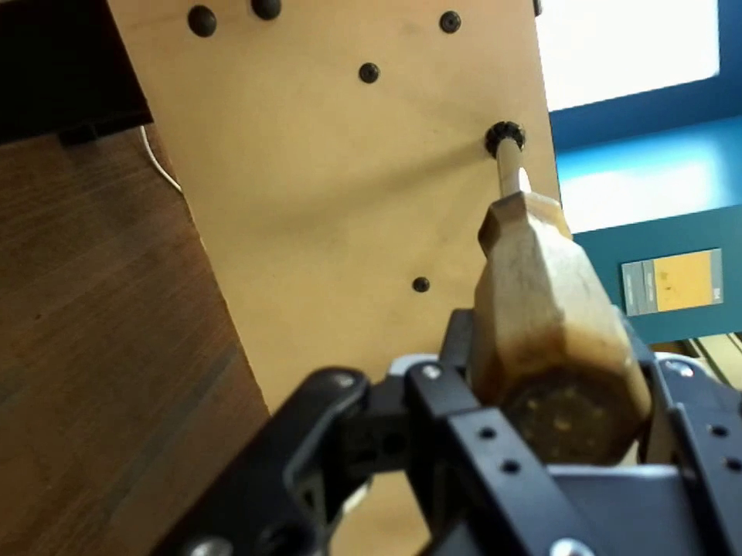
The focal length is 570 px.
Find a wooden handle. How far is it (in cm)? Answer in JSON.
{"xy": [555, 367], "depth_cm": 11.0}
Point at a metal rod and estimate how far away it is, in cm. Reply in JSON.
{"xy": [517, 178], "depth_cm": 28.9}
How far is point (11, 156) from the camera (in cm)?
106.3
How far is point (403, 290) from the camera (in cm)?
48.2
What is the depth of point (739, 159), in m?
2.466
